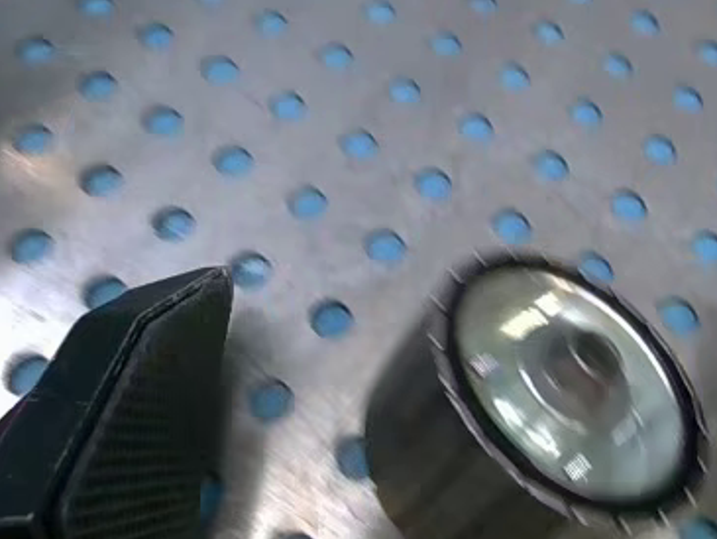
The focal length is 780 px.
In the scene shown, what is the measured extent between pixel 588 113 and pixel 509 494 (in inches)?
3.27

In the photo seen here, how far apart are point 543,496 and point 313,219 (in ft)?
0.201

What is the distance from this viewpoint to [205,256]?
11.9 centimetres

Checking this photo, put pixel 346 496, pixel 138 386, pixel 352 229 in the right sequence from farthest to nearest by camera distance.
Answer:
pixel 352 229, pixel 346 496, pixel 138 386

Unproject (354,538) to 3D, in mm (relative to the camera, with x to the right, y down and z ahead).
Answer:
(0, 34, 99)

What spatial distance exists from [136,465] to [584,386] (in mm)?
47

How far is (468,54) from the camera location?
143 millimetres

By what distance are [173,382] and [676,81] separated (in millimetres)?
112

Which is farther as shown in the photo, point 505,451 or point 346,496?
point 346,496

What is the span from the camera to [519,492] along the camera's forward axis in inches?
3.03

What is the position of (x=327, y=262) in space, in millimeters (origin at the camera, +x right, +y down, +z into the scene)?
(-5, -1, 119)

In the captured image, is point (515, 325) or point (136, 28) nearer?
point (515, 325)

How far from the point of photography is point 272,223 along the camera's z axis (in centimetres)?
12.2

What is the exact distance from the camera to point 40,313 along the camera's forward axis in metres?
0.113

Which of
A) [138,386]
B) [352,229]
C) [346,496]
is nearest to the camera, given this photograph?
[138,386]

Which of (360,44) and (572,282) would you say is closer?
(572,282)

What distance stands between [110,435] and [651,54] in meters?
0.125

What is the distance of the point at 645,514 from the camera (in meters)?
0.077

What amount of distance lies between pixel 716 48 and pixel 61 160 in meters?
0.126

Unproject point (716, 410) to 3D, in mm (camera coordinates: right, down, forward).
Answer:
(52, 21, 110)

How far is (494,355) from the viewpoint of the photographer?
0.276 feet

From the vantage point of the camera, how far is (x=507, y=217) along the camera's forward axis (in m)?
0.125

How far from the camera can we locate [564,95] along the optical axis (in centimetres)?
13.9
